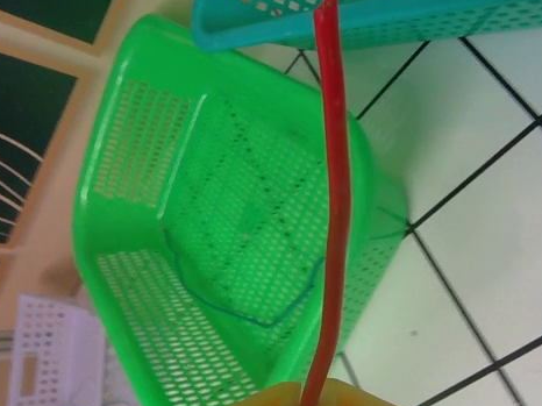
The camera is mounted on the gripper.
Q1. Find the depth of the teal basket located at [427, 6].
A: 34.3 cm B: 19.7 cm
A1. B

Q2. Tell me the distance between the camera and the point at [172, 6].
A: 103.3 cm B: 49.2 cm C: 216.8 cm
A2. B

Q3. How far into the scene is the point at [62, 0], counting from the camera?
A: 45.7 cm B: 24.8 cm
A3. A

